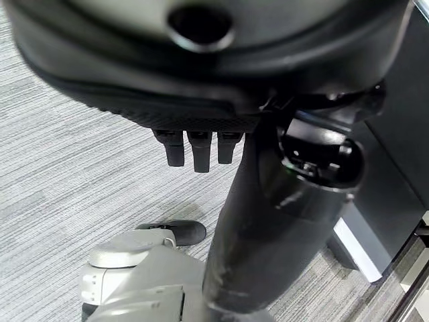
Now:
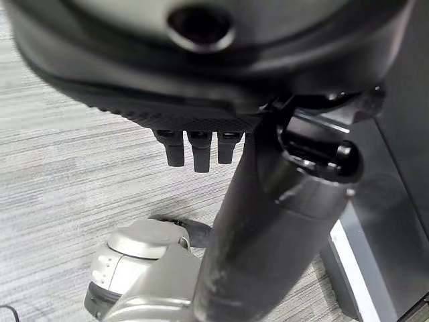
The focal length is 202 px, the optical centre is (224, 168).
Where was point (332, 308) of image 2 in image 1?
[332, 264]
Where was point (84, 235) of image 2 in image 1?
[75, 263]
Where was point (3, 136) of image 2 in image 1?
out of view
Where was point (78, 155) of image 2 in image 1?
[45, 186]
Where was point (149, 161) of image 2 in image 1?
[121, 174]
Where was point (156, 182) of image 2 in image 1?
[133, 192]
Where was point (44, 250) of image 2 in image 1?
[38, 288]
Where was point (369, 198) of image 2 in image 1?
hidden
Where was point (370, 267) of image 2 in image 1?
[355, 219]
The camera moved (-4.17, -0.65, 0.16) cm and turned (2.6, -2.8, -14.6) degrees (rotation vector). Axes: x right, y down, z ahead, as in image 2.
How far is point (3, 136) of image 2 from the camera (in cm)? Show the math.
Match in image 1: out of view, so can't triangulate
Depth by eye ≈ 45.7 cm
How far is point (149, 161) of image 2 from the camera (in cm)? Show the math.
Match in image 1: (121, 174)
Lens distortion: small
Without the rotation = (121, 174) rotated by (-2.6, 2.8, 14.6) degrees = (134, 159)
Shift in x = 134 - 149 = -15 px
Pixels from centre = 134 - 224 = -90 px
Depth = (focal length × move right - pixels from centre × move ahead) / shift = (202 × (-4.17) - (-90) × 0.16) / (-15) = (-842.34 - (-14.4)) / (-15) = -827.94 / (-15) = 55.2 cm
